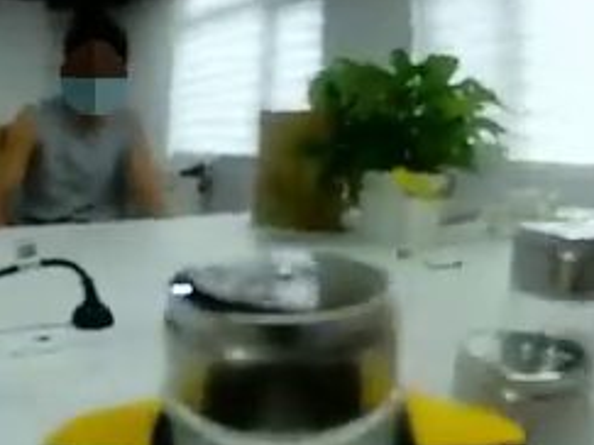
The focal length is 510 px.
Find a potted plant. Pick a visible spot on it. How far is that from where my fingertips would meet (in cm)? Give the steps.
Where the fingertips would meet: pixel (275, 373), depth ≈ 12.4 cm
Potted plant: pixel (404, 123), depth ≈ 90.1 cm
Ahead = object depth − fingertip depth = 90.1 − 12.4 = 77.7 cm
Right of the fingertips ≈ 21.7 cm
Down from the fingertips ≈ -14.7 cm
Straight-line distance = √(ahead² + right² + down²) = √(77.7² + 21.7² + (-14.7)²) = 82.0 cm
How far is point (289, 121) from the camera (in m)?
1.06
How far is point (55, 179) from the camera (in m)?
1.50
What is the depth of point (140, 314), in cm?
44.8
